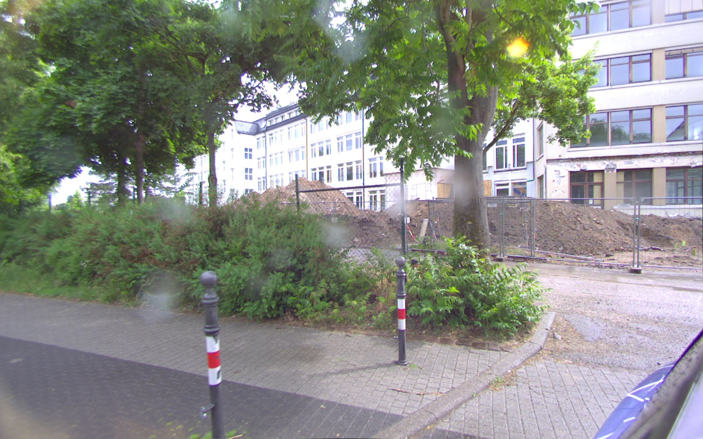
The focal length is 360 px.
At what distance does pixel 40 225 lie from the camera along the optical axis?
8.47 metres

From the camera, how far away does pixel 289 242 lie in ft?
18.4

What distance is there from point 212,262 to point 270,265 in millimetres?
1044

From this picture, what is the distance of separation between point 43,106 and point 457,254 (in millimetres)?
10908

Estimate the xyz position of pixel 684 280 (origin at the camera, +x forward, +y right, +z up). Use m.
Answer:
(8.42, 7.81, -1.45)

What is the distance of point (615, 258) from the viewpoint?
11.9 meters

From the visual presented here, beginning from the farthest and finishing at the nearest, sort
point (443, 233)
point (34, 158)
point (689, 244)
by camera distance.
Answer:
point (689, 244) → point (34, 158) → point (443, 233)

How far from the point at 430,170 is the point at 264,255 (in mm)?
2816

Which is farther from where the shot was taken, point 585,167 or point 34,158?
point 585,167

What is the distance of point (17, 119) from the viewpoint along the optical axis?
29.3 ft

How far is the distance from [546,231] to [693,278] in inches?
266

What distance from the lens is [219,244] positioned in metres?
5.89

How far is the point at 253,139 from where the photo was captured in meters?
72.5

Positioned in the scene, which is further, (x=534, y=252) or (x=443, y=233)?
(x=534, y=252)

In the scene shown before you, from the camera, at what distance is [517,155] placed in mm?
34652

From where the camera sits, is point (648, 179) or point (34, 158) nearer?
point (34, 158)

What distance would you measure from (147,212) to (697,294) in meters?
10.6

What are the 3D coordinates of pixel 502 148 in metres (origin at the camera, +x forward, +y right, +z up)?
(35.82, 15.30, 6.30)

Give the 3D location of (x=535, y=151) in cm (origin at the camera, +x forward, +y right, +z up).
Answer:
(3323, 1721, 561)

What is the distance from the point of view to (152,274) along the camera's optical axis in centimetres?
602

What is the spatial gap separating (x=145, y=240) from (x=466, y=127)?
218 inches

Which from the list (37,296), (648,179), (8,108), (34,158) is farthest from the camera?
(648,179)

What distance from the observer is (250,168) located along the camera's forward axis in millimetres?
74733
